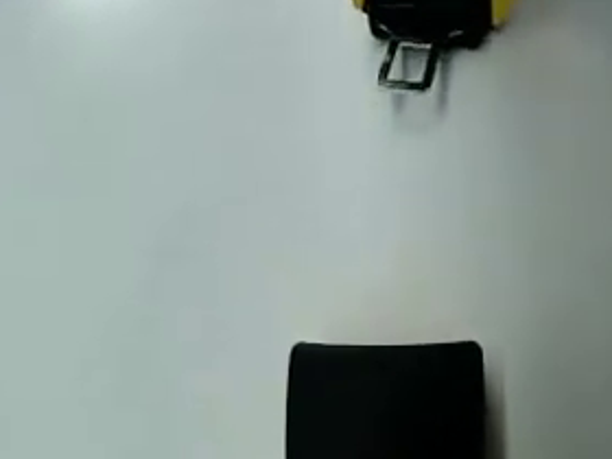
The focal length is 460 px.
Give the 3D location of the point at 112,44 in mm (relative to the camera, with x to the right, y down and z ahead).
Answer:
(-127, -122, 266)

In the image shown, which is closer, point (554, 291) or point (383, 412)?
point (383, 412)

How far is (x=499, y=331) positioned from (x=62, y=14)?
0.41 meters

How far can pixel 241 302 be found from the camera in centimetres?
15.7

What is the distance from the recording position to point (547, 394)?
0.12 metres

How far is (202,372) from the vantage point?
150 millimetres

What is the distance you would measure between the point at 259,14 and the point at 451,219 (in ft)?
0.52

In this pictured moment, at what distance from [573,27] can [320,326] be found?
0.18 m

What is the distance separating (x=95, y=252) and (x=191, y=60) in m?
0.11

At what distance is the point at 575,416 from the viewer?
0.11 metres

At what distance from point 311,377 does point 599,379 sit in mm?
87

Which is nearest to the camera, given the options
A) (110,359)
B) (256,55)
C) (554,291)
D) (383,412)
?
(383,412)

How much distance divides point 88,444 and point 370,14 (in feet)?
0.67

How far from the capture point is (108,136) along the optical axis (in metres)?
0.22

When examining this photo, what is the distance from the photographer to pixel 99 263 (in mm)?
186

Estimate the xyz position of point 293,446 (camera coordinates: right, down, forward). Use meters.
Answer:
(-0.004, 0.051, 0.100)

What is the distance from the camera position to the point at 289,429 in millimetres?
102

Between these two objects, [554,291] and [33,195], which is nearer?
[554,291]

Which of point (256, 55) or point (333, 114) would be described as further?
point (256, 55)

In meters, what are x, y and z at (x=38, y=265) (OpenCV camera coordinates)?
(-0.131, 0.012, 0.199)

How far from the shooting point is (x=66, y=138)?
23.4 cm

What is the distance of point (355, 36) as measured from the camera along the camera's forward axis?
0.20m

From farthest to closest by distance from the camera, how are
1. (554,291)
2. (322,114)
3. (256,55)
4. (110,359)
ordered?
(256,55)
(322,114)
(110,359)
(554,291)
